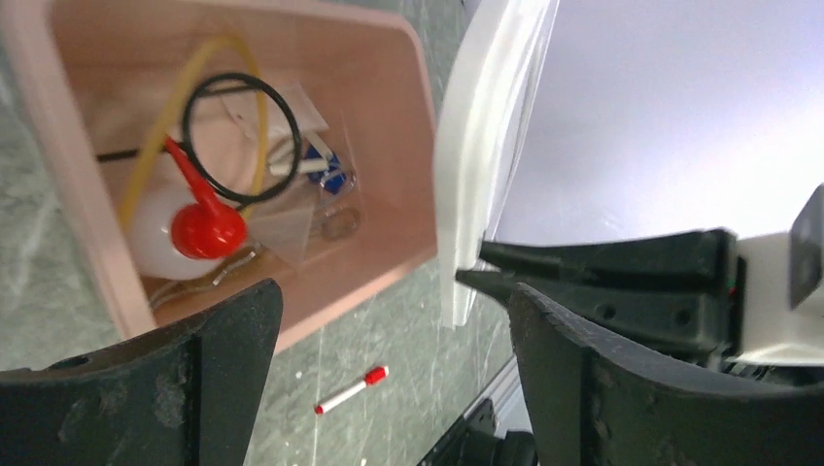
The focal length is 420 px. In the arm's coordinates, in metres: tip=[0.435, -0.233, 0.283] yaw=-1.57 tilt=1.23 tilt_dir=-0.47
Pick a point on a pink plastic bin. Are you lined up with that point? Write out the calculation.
Pink plastic bin: at (98, 50)
Spot straight below the gripper: (177, 281)
Error right in the picture: about -0.046 m
Error up in the picture: about 0.133 m
Picture right, in the arm's axes = (cos(yaw), sin(yaw)) = (cos(-1.57), sin(-1.57)) = (0.001, -1.000)
Picture up, in the arm's axes = (-sin(yaw), cos(yaw)) = (1.000, 0.001)
Move = error right * picture right + error up * picture up = -0.046 * (0.001, -1.000) + 0.133 * (1.000, 0.001) = (0.133, 0.046) m
Target = tip + move = (0.435, -0.233) + (0.133, 0.046) = (0.568, -0.187) m
Distance to move = sqrt(0.133^2 + 0.046^2) = 0.141 m
Lined up (within 0.02 m)? 0.141 >= 0.02, so no
